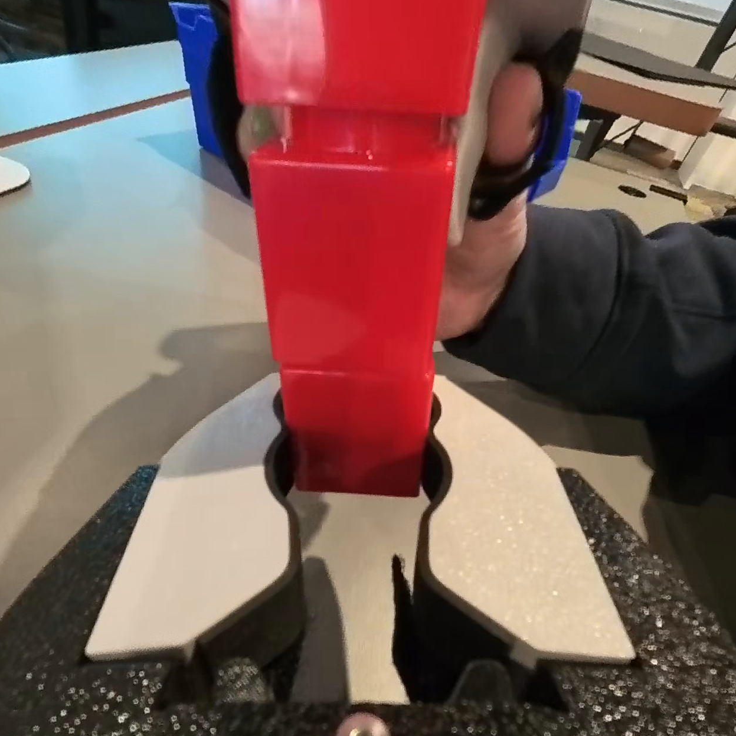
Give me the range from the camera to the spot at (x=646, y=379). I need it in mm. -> 245
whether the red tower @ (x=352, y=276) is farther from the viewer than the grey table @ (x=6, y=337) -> no
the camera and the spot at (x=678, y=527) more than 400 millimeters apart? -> no
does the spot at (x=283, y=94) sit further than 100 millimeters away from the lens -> no
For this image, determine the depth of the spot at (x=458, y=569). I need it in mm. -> 70
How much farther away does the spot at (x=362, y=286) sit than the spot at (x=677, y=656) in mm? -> 24
